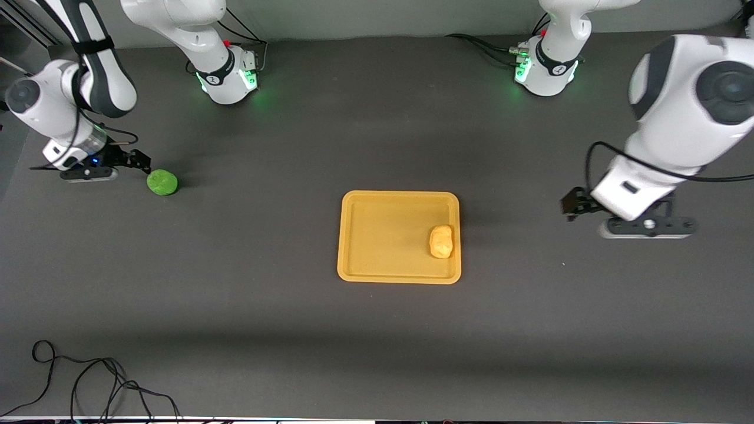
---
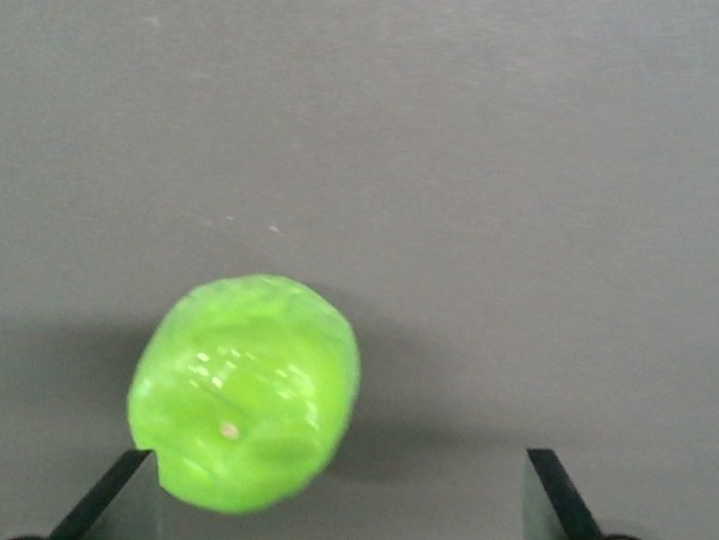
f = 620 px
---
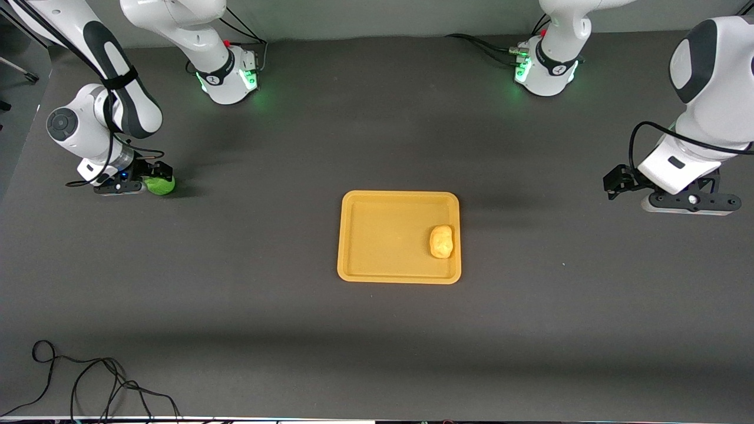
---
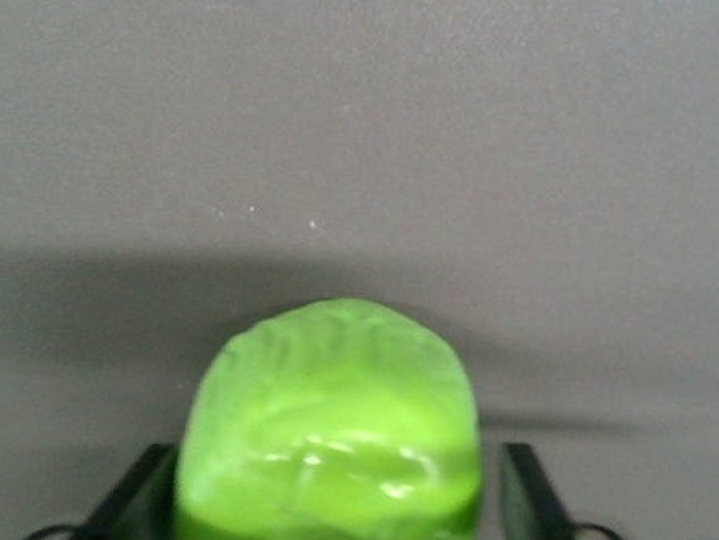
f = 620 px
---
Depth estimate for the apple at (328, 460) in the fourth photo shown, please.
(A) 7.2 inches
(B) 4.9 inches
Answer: B
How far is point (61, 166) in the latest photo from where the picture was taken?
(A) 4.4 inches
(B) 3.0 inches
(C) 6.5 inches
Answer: C
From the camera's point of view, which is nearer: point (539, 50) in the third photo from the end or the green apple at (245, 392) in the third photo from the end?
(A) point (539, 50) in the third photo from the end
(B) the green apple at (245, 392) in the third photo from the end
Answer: B
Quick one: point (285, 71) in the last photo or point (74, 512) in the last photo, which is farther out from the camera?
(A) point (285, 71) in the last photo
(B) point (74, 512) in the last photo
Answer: B
